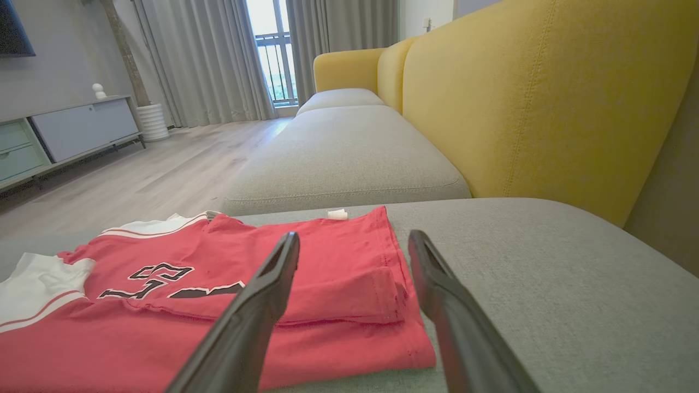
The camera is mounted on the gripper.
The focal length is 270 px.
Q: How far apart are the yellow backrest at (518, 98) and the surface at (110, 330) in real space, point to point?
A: They're about 619 millimeters apart.
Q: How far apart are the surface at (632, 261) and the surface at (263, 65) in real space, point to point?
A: They're about 3934 millimeters apart.
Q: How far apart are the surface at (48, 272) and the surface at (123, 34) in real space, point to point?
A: They're about 3565 millimeters apart.
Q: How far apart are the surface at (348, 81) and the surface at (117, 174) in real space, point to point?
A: They're about 2060 millimeters apart.
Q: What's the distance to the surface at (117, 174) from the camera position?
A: I'd estimate 1957 millimeters.
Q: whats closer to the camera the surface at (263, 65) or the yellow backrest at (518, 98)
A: It looks like the yellow backrest at (518, 98) is nearer.
